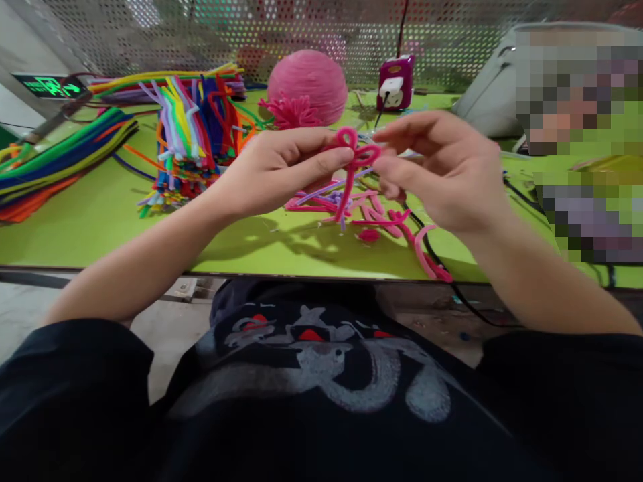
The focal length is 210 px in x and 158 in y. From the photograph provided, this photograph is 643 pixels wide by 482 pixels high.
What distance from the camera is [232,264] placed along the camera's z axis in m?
0.239

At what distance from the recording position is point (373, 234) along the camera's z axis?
276mm

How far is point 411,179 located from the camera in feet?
0.496

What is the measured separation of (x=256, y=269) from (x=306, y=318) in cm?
12.6

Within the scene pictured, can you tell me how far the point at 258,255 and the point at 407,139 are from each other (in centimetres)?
20.5

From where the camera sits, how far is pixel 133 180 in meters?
0.310

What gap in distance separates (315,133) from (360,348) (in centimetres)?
25.3

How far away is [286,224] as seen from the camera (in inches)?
11.06

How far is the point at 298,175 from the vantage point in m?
0.150

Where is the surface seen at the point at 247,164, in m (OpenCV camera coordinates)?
(-0.054, -0.073, 0.148)

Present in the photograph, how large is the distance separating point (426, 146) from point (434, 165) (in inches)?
0.79

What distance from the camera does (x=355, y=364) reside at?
18.9cm

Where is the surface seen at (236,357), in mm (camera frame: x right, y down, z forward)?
(-77, 139, 181)

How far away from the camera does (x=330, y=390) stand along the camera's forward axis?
0.164 metres

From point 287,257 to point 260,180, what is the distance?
0.133 meters

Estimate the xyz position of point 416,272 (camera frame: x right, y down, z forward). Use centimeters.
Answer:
(11.0, 4.9, 26.0)

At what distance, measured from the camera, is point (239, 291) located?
389mm
